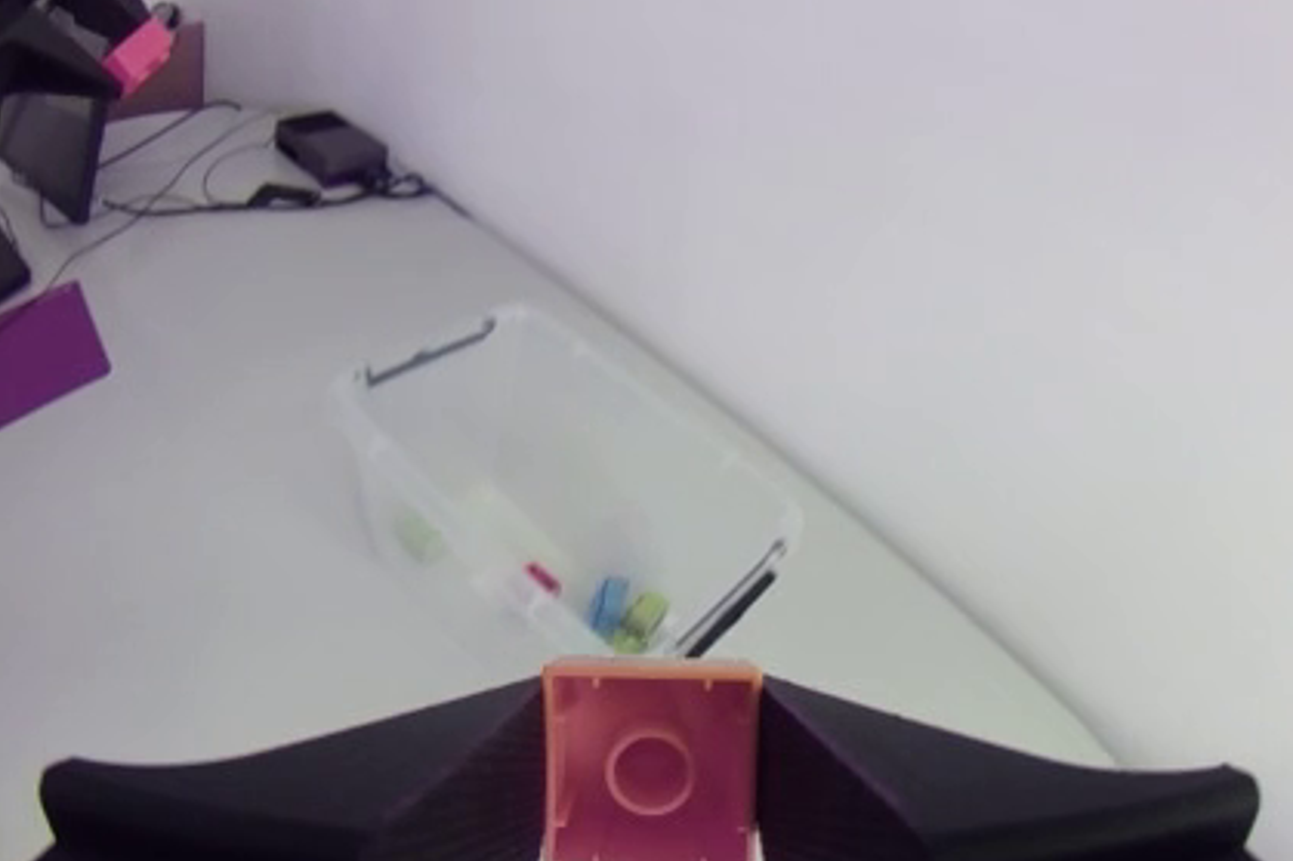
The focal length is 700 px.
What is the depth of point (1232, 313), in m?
0.406
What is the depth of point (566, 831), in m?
0.095
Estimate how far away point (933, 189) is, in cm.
54.5
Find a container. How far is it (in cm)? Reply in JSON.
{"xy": [581, 529], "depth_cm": 58.6}
